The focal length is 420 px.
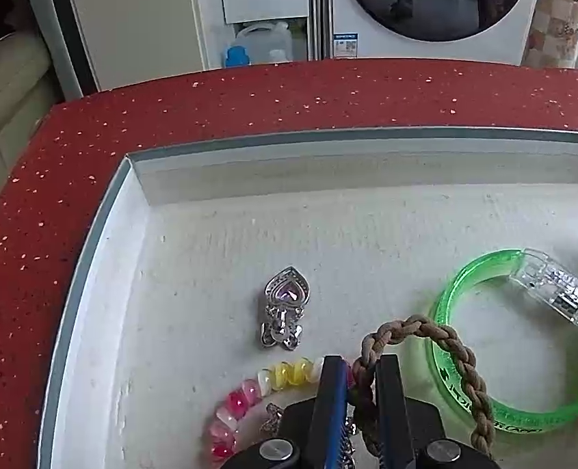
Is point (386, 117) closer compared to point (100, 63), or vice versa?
point (386, 117)

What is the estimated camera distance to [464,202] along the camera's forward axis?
0.635ft

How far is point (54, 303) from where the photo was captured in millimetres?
188

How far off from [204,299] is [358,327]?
0.065 meters

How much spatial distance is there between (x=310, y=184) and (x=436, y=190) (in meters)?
0.062

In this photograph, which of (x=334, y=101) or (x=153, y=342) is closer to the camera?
(x=153, y=342)

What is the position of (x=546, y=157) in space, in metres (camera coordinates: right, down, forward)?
(0.131, -0.042, 0.187)

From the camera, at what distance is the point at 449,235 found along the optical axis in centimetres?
18.1

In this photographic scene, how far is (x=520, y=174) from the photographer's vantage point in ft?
0.640

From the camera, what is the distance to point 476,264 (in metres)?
0.150

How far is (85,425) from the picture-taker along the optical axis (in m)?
0.130

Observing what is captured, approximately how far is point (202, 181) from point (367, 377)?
128 mm

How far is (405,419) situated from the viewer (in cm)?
8.4

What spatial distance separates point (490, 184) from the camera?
20.0 cm

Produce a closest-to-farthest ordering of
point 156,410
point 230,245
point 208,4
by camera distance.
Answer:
point 156,410 → point 230,245 → point 208,4

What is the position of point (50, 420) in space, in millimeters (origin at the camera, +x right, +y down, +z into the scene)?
(-82, 59, 114)

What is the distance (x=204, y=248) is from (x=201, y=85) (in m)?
0.164

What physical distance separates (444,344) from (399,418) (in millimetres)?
50

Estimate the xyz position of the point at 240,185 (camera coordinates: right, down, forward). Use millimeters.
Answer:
(-24, -24, 205)

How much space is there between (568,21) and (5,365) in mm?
1415

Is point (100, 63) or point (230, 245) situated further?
point (100, 63)

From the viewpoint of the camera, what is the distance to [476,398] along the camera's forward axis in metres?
0.113

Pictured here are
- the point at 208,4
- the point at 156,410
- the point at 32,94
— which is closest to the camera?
the point at 156,410
